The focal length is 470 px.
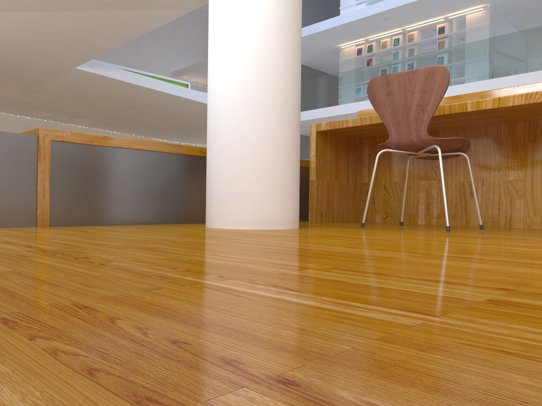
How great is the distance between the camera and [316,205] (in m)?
2.83

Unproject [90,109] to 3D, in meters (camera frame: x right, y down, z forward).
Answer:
(-4.33, -2.25, 11.29)

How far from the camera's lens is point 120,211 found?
2193 millimetres

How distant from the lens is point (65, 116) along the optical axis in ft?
39.1

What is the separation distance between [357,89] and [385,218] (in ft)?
25.5

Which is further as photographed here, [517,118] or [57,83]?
[57,83]

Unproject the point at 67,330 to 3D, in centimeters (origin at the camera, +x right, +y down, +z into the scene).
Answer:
(-16, 10, 37)

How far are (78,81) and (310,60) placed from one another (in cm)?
638

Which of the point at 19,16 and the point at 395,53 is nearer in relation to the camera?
the point at 19,16

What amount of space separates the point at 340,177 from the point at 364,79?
7700 mm

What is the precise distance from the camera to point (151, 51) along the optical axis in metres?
14.6

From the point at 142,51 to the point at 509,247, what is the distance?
14749 millimetres

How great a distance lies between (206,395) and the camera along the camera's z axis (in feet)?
0.81

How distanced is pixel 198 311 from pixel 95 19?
7042 millimetres

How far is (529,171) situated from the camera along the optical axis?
242 centimetres

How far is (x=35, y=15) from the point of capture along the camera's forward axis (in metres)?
6.32

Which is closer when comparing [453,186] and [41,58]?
[453,186]

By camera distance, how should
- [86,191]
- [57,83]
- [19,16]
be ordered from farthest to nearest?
[57,83] → [19,16] → [86,191]

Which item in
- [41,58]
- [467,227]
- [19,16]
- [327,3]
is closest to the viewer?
[467,227]

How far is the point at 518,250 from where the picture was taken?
1.12 metres

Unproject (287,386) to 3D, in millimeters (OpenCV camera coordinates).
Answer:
(9, 102, 261)

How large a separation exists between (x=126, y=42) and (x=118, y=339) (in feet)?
25.6

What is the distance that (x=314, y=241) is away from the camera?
4.33ft
